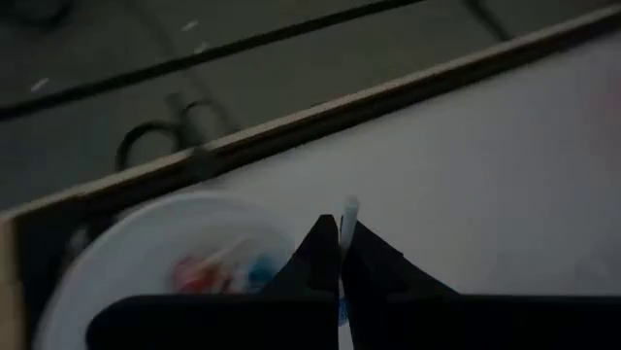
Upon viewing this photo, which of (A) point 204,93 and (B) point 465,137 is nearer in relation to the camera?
(B) point 465,137

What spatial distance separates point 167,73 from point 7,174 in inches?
28.17

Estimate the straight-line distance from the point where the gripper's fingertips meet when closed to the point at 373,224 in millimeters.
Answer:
205

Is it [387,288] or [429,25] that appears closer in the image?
[387,288]

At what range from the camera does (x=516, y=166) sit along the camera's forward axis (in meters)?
0.341

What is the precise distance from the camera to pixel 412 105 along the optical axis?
0.368m

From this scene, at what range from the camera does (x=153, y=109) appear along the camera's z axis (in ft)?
4.340

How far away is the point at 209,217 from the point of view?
0.663 feet

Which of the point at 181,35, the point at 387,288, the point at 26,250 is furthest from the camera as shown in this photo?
the point at 181,35

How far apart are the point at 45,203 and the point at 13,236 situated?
35 mm

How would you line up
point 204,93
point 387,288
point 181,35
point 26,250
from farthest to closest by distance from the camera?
point 181,35 → point 204,93 → point 26,250 → point 387,288

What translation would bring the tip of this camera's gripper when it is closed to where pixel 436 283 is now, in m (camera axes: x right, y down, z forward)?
(0.015, 0.002, -0.046)

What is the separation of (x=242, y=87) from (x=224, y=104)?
0.117 metres

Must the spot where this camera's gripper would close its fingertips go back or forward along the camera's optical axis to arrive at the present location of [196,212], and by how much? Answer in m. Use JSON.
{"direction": "forward", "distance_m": 0.087}

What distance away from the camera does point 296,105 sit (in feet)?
4.470

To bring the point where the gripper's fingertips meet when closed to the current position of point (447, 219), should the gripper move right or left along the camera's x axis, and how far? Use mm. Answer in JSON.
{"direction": "right", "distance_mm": 125}

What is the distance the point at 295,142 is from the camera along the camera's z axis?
333mm

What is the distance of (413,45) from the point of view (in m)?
1.546

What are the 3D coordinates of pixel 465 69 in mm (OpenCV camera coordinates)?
(186, -132, 381)

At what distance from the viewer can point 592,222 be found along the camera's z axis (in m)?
0.318

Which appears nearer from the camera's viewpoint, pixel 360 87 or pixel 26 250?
pixel 26 250

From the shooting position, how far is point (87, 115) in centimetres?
129.7

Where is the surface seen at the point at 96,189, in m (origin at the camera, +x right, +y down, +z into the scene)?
(-0.202, 0.010, 0.290)

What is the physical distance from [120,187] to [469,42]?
174.6cm

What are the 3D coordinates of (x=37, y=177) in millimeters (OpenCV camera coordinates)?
(-1043, -2, 1175)

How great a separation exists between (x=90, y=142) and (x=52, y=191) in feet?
0.736

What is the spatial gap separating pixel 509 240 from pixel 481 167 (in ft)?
0.263
